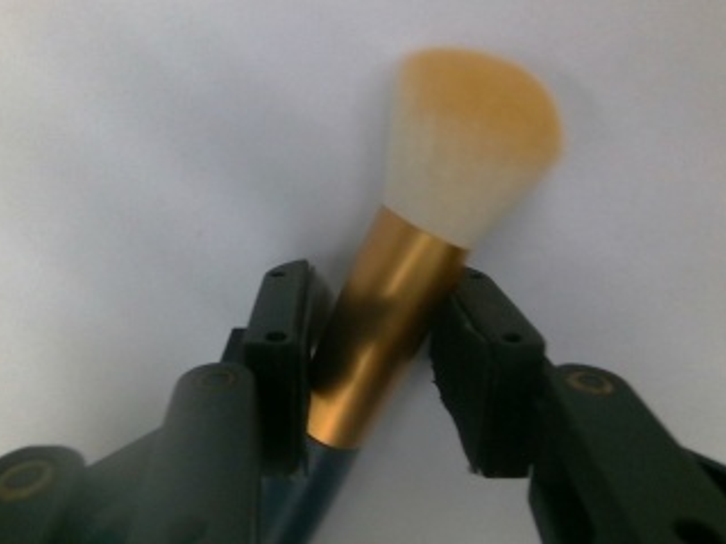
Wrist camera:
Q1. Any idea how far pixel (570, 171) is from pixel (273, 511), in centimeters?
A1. About 8.9 centimeters.

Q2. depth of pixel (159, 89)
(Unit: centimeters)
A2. The camera is 9.6 centimeters from pixel (159, 89).

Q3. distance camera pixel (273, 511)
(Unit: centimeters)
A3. 9.0 centimeters, roughly.

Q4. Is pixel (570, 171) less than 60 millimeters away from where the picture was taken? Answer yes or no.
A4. No

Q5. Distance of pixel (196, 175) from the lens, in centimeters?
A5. Roughly 10.0 centimeters from the viewpoint.

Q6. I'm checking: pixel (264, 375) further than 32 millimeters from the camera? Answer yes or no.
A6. Yes

